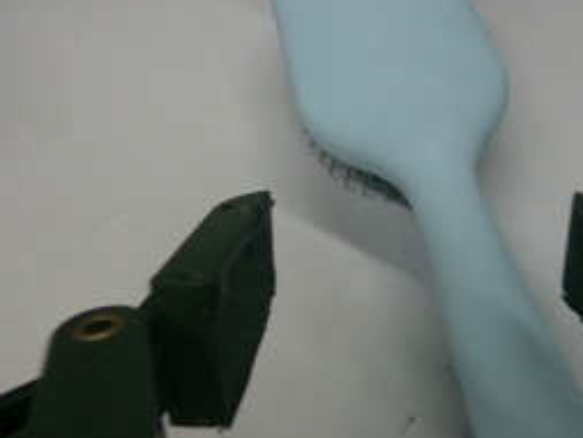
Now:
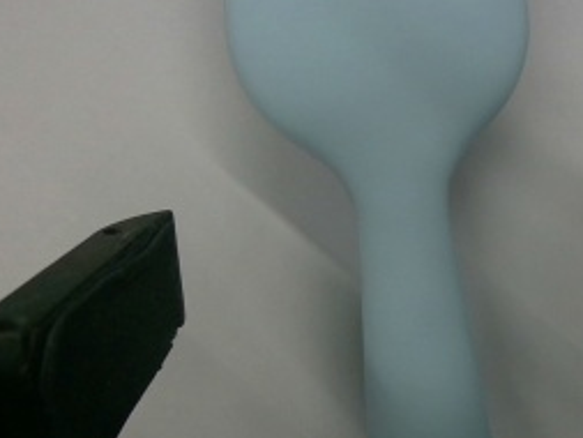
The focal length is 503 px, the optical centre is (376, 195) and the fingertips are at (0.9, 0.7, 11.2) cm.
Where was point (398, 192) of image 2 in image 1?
[437, 176]
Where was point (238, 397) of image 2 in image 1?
[330, 387]
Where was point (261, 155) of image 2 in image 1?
[312, 196]
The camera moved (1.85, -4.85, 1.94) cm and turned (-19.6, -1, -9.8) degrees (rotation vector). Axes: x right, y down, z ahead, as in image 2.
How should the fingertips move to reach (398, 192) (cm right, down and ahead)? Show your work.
In image 1: (437, 176)
Lens distortion: small
Corrected for the turn = (437, 176) rotated by (19.6, 1, 9.8) degrees = (469, 8)
Shift in y = 8 - 192 = -184 px
Pixels from centre = 8 - 195 = -187 px
Depth = (focal length * move down - pixels from centre * move ahead) / shift = (503 * (-4.85) - (-187) * 1.94) / (-184) = (-2439.55 - (-362.78)) / (-184) = -2076.77 / (-184) = 11.3 cm
Right of the camera = (x - centre x) * depth / focal length = (398 - 376) * 11.3 / 503 = 0.5 cm
Down from the camera = (y - centre y) * depth / focal length = (192 - 195) * 11.3 / 503 = -0.1 cm
From the fingertips = (right, down, depth) - fingertips = (0.5, -0.1, 11.3) - (0.9, 0.7, 11.2) = (-0.4, -0.8, 0.1) cm
If I closed now, would that point be between the fingertips? yes
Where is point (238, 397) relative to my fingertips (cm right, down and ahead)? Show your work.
In image 1: (330, 387)
Lens distortion: small
Corrected for the turn = (330, 387) rotated by (19.6, 1, 9.8) degrees = (326, 198)
Shift in y = 198 - 397 = -199 px
Pixels from centre = 198 - 195 = 3 px
Depth = (focal length * move down - pixels from centre * move ahead) / shift = (503 * (-4.85) - 3 * 1.94) / (-199) = (-2439.55 - 5.82) / (-199) = -2445.37 / (-199) = 12.3 cm
Right of the camera = (x - centre x) * depth / focal length = (238 - 376) * 12.3 / 503 = -3.4 cm
Down from the camera = (y - centre y) * depth / focal length = (397 - 195) * 12.3 / 503 = 4.9 cm
From the fingertips = (right, down, depth) - fingertips = (-3.4, 4.9, 12.3) - (0.9, 0.7, 11.2) = (-4.3, 4.2, 1.1) cm
If I closed now, would that point be between the fingertips? no
